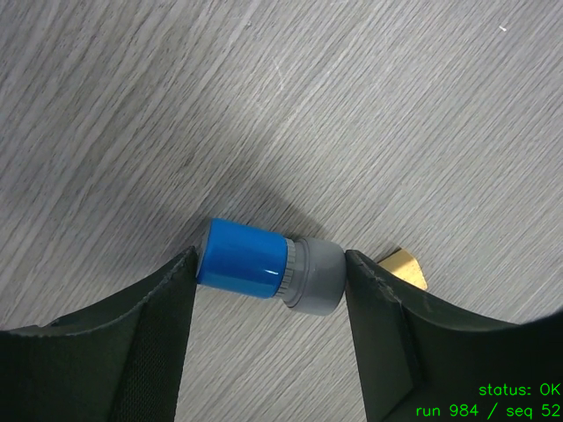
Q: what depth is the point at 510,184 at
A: 18.1 centimeters
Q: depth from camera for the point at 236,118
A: 13.7 centimeters
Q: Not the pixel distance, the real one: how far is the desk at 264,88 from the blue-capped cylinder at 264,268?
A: 7.0 centimeters
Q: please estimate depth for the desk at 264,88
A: 13.5 centimeters
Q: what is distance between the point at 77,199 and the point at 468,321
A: 13.6 centimeters
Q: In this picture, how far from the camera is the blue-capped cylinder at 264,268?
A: 12.9 centimeters
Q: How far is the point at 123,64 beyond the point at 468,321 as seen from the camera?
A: 5.0 centimeters
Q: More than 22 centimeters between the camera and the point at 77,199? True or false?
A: False
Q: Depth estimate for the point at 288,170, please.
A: 14.9 centimeters
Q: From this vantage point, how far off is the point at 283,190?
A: 15.2 centimeters
